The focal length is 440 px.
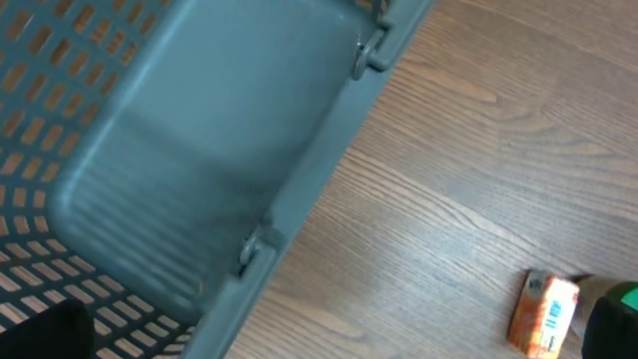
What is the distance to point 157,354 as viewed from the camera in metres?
0.33

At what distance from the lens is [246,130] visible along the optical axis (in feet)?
1.49

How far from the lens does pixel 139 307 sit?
41.9 centimetres

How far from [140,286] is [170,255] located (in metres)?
0.04

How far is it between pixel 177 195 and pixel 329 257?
0.17 metres

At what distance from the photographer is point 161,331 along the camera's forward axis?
1.323 ft

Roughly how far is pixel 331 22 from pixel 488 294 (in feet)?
1.06

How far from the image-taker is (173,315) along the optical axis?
0.42 m

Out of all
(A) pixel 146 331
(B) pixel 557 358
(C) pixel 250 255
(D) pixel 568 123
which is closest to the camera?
(B) pixel 557 358

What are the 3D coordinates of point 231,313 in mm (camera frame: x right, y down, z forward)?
(-35, 54, 179)

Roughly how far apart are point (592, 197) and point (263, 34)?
1.250 feet

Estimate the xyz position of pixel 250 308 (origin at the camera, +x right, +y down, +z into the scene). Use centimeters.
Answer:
(-2.8, 5.3, 18.3)

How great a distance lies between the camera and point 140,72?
1.525ft

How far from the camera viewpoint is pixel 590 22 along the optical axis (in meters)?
0.46

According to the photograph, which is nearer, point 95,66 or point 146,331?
point 146,331

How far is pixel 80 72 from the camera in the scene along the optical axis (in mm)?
408

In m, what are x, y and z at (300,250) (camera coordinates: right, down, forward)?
(-0.019, 0.073, 0.458)

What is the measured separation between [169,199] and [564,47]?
448 millimetres

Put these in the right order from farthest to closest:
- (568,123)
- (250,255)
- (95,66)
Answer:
(568,123) → (95,66) → (250,255)

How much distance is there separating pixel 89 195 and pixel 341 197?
0.26 metres

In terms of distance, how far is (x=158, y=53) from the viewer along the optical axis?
0.47 meters

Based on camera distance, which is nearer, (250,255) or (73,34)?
(250,255)
